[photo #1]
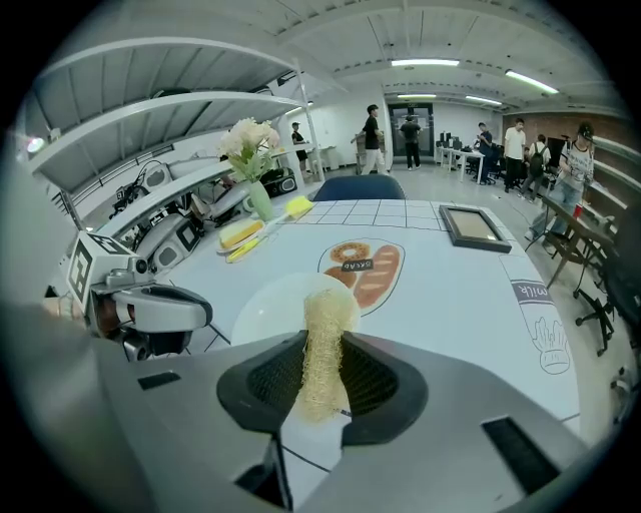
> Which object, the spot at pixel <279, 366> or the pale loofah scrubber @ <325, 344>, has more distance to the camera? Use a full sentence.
In this photo, of the spot at pixel <279, 366> and the pale loofah scrubber @ <325, 344>, the more distant one is the pale loofah scrubber @ <325, 344>.
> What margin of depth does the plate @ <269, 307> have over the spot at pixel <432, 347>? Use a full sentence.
The extra depth of the plate @ <269, 307> over the spot at pixel <432, 347> is 0.077 meters.
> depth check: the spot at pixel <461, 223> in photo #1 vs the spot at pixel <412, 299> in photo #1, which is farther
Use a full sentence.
Out of the spot at pixel <461, 223> in photo #1 and the spot at pixel <412, 299> in photo #1, the one further from the camera is the spot at pixel <461, 223> in photo #1.
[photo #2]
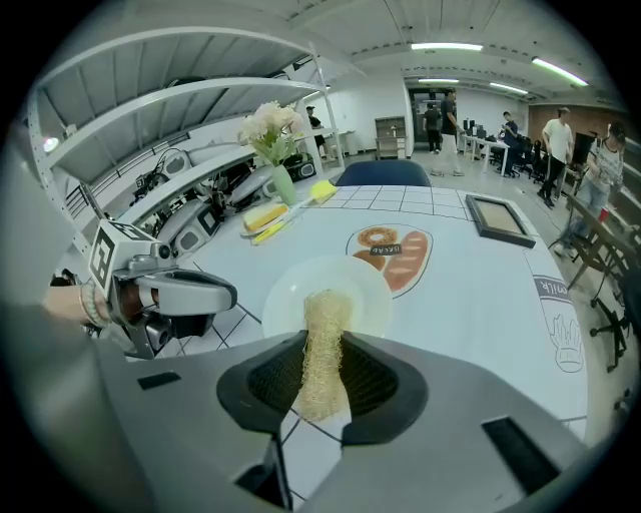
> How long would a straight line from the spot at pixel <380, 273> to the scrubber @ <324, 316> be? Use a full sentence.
A string stretched from the spot at pixel <380, 273> to the scrubber @ <324, 316> would measure 0.104 meters.
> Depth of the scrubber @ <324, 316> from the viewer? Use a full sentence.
The estimated depth of the scrubber @ <324, 316> from the camera is 0.101 meters.
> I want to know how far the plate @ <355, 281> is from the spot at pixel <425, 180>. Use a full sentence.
The plate @ <355, 281> and the spot at pixel <425, 180> sit about 0.414 meters from each other.
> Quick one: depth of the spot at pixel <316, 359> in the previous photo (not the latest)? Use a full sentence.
In camera coordinates, the spot at pixel <316, 359> in the previous photo (not the latest) has a depth of 0.091 meters.
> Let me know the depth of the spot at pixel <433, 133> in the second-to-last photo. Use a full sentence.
Along the camera's viewing axis, the spot at pixel <433, 133> in the second-to-last photo is 3.488 meters out.
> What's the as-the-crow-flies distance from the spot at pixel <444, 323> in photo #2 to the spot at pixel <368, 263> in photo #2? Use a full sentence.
The Euclidean distance from the spot at pixel <444, 323> in photo #2 to the spot at pixel <368, 263> in photo #2 measures 0.111 meters.
